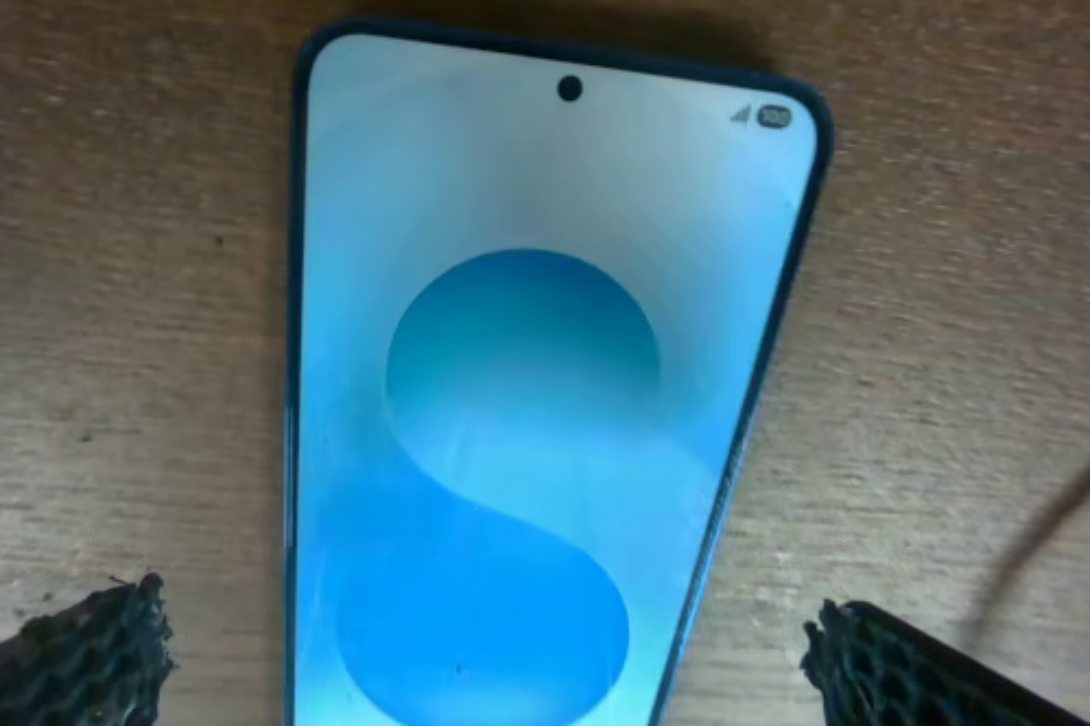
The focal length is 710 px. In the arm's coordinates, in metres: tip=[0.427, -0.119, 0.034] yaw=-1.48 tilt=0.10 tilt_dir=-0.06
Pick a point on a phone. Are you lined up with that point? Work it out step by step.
Phone: pixel (553, 193)
Spot straight below the gripper: (495, 513)
Offset right in the picture ~ 0.008 m
Offset up in the picture ~ 0.055 m
Picture right, in the arm's axes = (cos(yaw), sin(yaw)) = (cos(-1.48), sin(-1.48)) = (0.091, -0.996)
Picture up, in the arm's axes = (-sin(yaw), cos(yaw)) = (0.996, 0.091)
Move = offset right * picture right + offset up * picture up = 0.008 * (0.091, -0.996) + 0.055 * (0.996, 0.091) = (0.056, -0.003) m
Goal = tip + move = (0.427, -0.119) + (0.056, -0.003) = (0.483, -0.122) m
Distance to move = sqrt(0.056**2 + (-0.003)**2) = 0.056 m
Lined up (within 0.02 m)? 0.056 >= 0.02, so no
